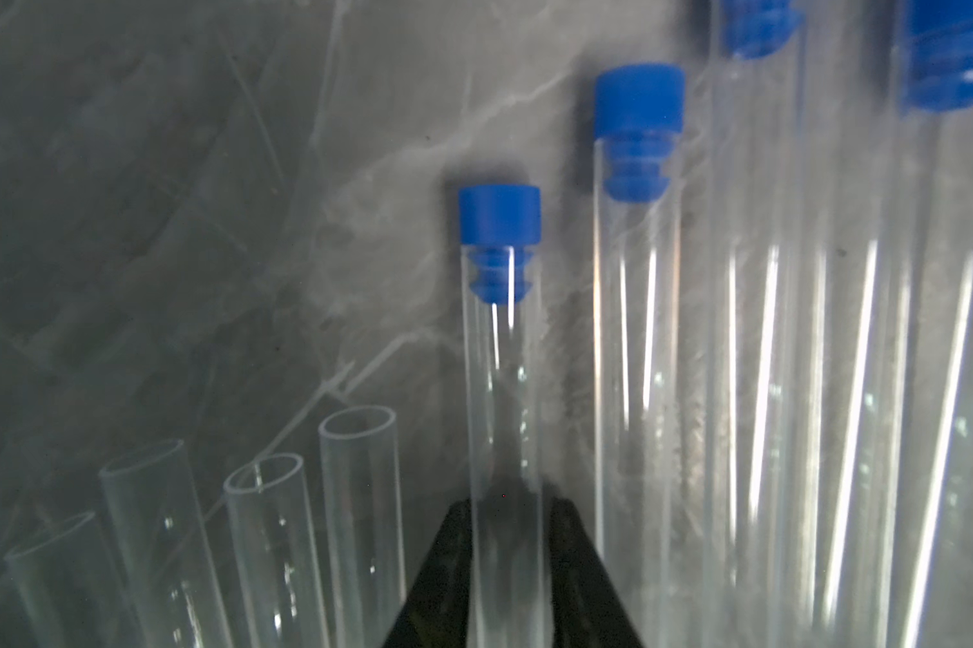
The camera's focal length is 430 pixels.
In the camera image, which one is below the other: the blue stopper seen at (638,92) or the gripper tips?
The gripper tips.
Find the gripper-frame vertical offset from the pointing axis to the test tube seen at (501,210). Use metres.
Up: 0.062 metres.
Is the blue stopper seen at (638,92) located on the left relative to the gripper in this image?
Nope.
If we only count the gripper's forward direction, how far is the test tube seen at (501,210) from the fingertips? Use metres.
Approximately 0.015 metres.
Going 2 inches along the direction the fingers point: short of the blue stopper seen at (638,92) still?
Nope.
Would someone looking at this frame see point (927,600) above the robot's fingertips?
Nope.
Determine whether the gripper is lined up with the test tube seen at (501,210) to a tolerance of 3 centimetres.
Nope.
